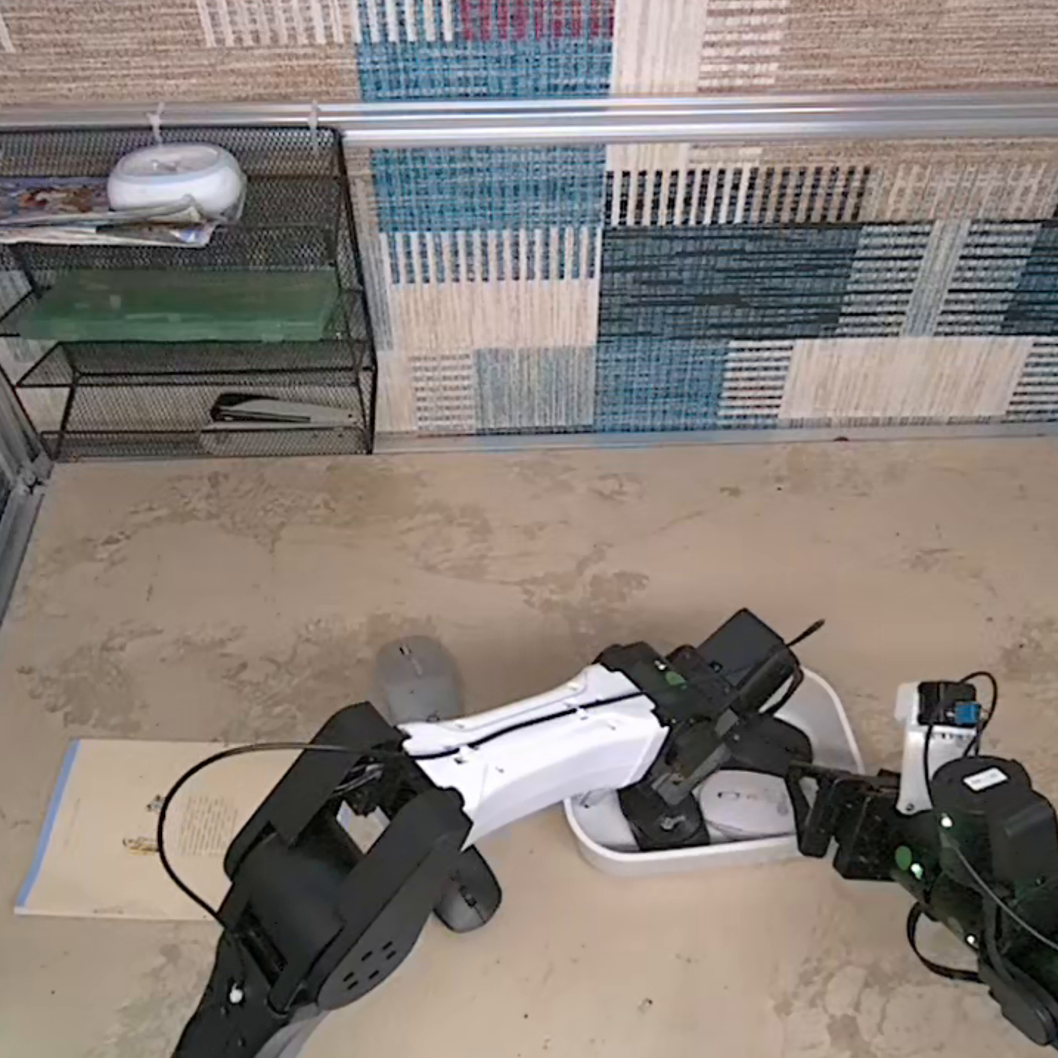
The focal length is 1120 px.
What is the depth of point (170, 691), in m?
1.04
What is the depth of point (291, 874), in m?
0.56
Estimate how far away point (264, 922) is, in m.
0.56
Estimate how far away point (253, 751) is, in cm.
50.6
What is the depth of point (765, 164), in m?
1.02
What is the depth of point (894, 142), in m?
1.01
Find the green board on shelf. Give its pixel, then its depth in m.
(174, 306), 0.986 m
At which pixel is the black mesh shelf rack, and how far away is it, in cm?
(164, 291), 109.0 cm
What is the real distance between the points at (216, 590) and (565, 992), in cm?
51.6
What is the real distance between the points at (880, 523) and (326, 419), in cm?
57.8
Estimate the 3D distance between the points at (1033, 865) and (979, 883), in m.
0.03
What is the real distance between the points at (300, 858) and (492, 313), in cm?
71.2
